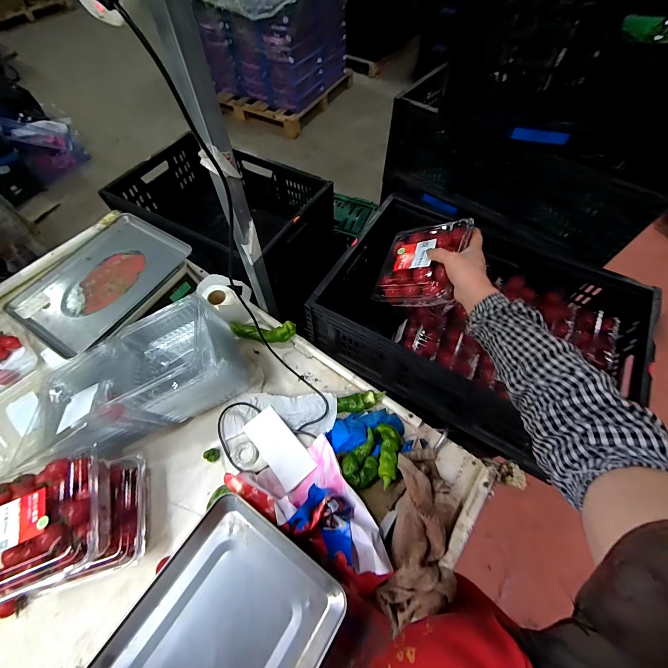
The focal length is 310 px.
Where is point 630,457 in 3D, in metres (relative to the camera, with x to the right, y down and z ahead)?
(0.257, 0.107, 0.266)

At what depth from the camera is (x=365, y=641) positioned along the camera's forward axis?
0.478 metres

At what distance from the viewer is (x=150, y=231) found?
0.748m

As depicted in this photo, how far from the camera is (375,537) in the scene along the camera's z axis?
1.637 feet

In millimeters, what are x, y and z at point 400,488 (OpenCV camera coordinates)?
(126, 293, 580)

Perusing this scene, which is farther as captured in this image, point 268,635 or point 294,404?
point 294,404

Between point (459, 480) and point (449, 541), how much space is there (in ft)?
0.347

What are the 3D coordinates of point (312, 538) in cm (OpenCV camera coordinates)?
(-3.7, 34.9, 52.5)

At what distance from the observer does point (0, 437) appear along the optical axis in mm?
650

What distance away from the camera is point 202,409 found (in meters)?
0.612

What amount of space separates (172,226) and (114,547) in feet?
2.403

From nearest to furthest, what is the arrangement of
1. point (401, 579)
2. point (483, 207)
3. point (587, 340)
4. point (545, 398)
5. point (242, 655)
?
point (545, 398), point (242, 655), point (401, 579), point (587, 340), point (483, 207)

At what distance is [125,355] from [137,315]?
111mm

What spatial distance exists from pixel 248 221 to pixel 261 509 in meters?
0.480

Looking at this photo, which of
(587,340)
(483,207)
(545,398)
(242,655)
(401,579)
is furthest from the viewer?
(483,207)

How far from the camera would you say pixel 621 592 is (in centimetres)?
21.5

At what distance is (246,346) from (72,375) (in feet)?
1.087

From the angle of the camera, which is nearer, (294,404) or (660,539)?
(660,539)

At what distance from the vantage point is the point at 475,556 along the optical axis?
1.409 meters

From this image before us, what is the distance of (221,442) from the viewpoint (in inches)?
24.41

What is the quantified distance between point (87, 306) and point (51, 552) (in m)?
0.446

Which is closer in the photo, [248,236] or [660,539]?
[660,539]

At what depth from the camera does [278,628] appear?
1.450ft
